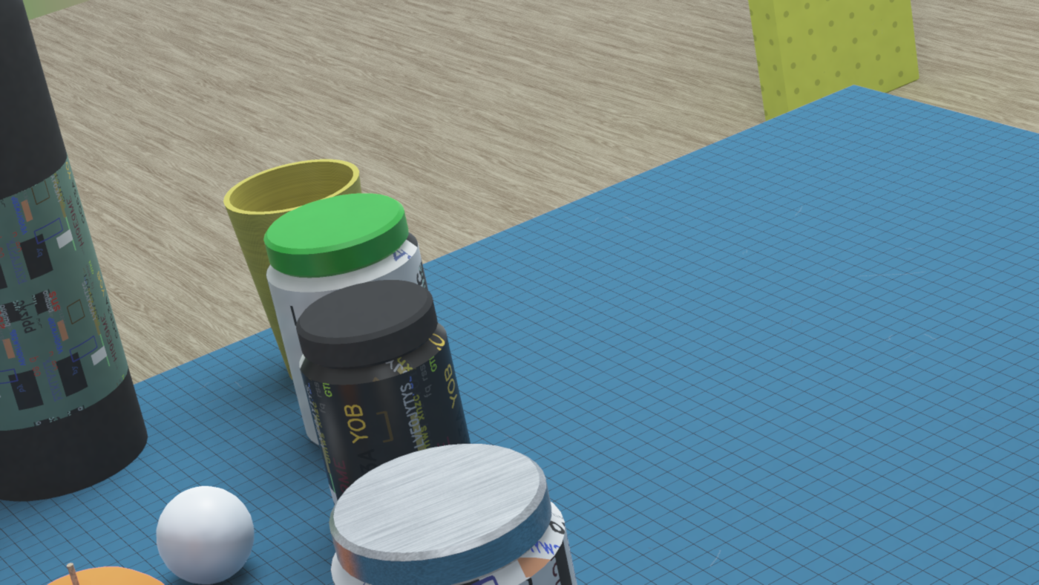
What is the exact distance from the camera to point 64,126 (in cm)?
464.8

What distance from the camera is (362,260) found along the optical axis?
98.5 centimetres

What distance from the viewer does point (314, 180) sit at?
3.675 ft

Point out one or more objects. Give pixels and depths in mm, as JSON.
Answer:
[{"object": "ball", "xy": [205, 535], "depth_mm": 917}]

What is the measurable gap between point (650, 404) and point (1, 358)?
311mm

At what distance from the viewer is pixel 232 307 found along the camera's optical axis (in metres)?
3.539

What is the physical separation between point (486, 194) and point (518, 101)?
0.489 metres

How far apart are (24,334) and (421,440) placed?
0.222 meters

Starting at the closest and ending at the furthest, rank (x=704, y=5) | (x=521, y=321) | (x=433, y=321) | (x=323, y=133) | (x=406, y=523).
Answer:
(x=406, y=523), (x=433, y=321), (x=521, y=321), (x=323, y=133), (x=704, y=5)

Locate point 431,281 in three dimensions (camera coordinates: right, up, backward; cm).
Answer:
(-5.0, 0.6, -120.6)

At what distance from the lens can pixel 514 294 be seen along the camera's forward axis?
1.169m

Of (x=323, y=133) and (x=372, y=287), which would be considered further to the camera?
(x=323, y=133)

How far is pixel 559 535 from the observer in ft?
2.385

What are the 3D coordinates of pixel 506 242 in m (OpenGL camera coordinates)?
(-0.008, 0.029, -1.239)

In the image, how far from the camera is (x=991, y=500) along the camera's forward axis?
88.5 centimetres

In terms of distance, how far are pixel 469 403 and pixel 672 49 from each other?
3364 millimetres

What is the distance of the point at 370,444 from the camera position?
2.982 ft

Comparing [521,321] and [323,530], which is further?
[521,321]
